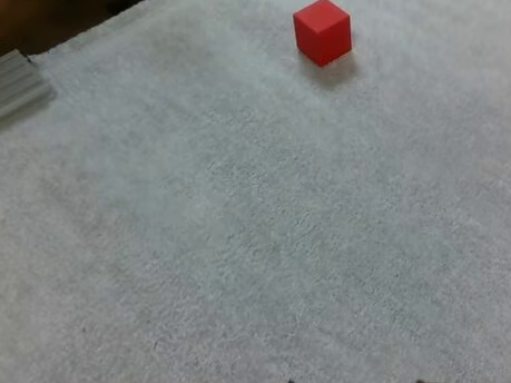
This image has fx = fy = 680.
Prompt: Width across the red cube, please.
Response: 6.0 centimetres

